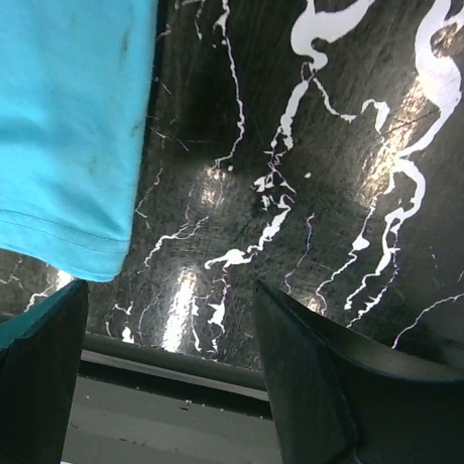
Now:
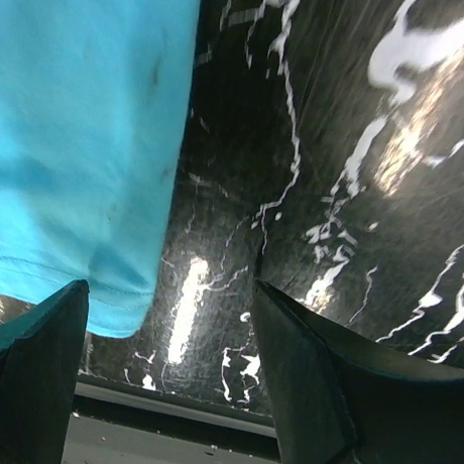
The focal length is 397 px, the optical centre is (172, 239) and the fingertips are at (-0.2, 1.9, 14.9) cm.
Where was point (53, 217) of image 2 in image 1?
[44, 171]
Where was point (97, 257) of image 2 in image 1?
[80, 207]
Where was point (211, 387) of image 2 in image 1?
[183, 338]
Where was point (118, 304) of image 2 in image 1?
[98, 249]
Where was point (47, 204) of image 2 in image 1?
[39, 159]
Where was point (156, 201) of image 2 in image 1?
[129, 154]
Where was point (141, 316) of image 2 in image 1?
[119, 262]
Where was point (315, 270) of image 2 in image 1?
[264, 218]
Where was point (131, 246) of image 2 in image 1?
[109, 196]
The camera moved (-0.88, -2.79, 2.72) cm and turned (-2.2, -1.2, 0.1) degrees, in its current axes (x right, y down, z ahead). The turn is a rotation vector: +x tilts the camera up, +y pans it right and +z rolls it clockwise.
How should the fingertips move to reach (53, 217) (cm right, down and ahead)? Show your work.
Same point in image 1: (44, 171)
Lens distortion: small
With the camera's turn undone = (44, 171) rotated by (2.2, 1.2, -0.1) degrees = (52, 156)
Parallax in y = 156 − 217 = -61 px
Pixels from centre = 156 − 239 = -83 px
Depth = (focal length × move down − pixels from centre × move ahead) / parallax = (397 × (-2.79) − (-83) × 2.72) / (-61) = (-1107.63 − (-225.76)) / (-61) = -881.87 / (-61) = 14.5 cm
Right of the camera = (x − centre x) × depth / focal length = (53 − 172) × 14.5 / 397 = -4.3 cm
Down from the camera = (y − centre y) × depth / focal length = (217 − 239) × 14.5 / 397 = -0.8 cm
Offset = (right, down, depth) − fingertips = (-4.3, -0.8, 14.5) − (-0.2, 1.9, 14.9) = (-4.1, -2.7, -0.4) cm
Between the fingers? no
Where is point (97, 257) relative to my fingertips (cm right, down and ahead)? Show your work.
Same point in image 1: (80, 207)
Lens distortion: small
With the camera's turn undone = (80, 207) rotated by (2.2, 1.2, -0.1) degrees = (88, 192)
Parallax in y = 192 − 257 = -65 px
Pixels from centre = 192 − 239 = -47 px
Depth = (focal length × move down − pixels from centre × move ahead) / parallax = (397 × (-2.79) − (-47) × 2.72) / (-65) = (-1107.63 − (-127.84)) / (-65) = -979.79 / (-65) = 15.1 cm
Right of the camera = (x − centre x) × depth / focal length = (97 − 172) × 15.1 / 397 = -2.9 cm
Down from the camera = (y − centre y) × depth / focal length = (257 − 239) × 15.1 / 397 = 0.7 cm
Offset = (right, down, depth) − fingertips = (-2.9, 0.7, 15.1) − (-0.2, 1.9, 14.9) = (-2.7, -1.2, 0.2) cm
Between the fingers? maybe
